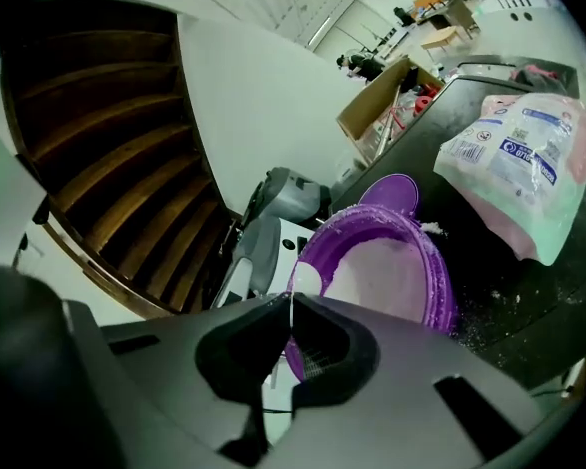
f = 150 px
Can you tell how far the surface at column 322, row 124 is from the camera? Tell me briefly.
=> Around 42.2 inches.
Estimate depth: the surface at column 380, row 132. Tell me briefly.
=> 23.9 inches from the camera.
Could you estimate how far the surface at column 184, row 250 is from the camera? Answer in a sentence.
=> I'd estimate 45.3 inches.
